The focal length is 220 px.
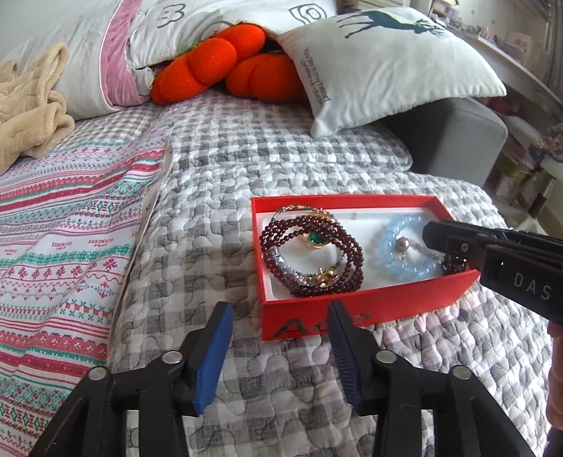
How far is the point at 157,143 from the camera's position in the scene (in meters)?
0.40

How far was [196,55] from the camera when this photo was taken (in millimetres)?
491

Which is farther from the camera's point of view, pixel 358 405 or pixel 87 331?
pixel 87 331

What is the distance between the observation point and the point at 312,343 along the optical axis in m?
0.18

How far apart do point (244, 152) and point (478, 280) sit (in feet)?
1.21

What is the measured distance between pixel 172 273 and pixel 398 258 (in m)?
0.19

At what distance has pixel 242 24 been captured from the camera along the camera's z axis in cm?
51.4

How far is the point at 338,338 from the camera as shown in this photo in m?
0.09

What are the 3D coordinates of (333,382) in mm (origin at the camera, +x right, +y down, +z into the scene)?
(35, 102, 157)

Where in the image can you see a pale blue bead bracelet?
[404, 253]

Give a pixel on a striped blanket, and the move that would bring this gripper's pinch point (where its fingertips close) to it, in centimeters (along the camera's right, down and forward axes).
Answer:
(63, 246), offset (-30.3, -2.1, 13.2)

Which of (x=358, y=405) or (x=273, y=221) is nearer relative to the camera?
(x=358, y=405)

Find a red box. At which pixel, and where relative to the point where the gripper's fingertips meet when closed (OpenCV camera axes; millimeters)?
(366, 306), offset (55, 11, 28)

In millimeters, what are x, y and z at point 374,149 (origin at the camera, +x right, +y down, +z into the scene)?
(163, -155, 424)

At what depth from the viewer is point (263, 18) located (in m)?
0.52

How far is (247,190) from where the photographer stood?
0.29 metres

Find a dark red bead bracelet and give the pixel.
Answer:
[312, 256]

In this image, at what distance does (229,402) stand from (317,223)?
0.452 ft

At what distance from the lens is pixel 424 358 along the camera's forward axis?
0.551 feet

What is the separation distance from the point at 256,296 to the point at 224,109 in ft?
1.56
